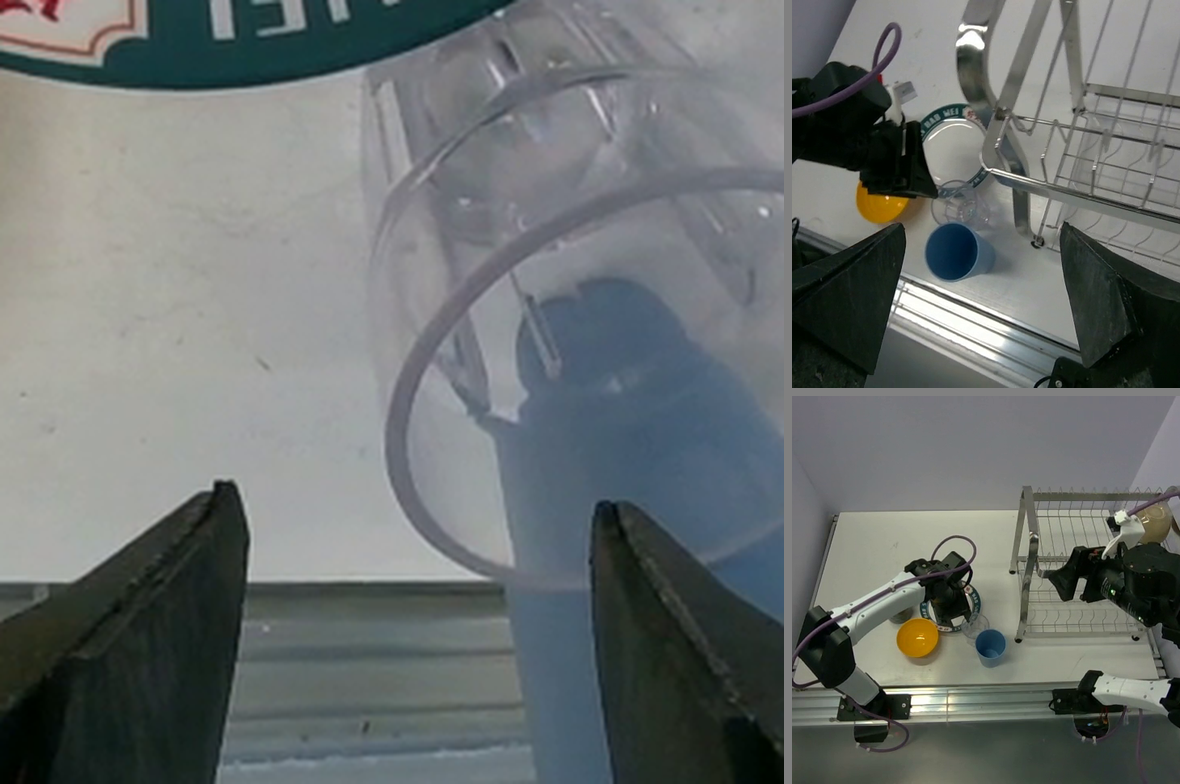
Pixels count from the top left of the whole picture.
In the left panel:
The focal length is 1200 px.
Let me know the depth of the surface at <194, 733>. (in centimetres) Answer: Approximately 12.5 centimetres.
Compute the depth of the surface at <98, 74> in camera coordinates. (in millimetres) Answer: Roughly 195 millimetres.
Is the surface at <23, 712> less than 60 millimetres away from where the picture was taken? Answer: no
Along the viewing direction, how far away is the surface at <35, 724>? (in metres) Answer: Roughly 0.083 metres.
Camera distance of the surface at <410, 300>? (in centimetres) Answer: Roughly 16.8 centimetres from the viewpoint.
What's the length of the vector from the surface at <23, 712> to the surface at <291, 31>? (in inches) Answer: Close to 5.6 inches.
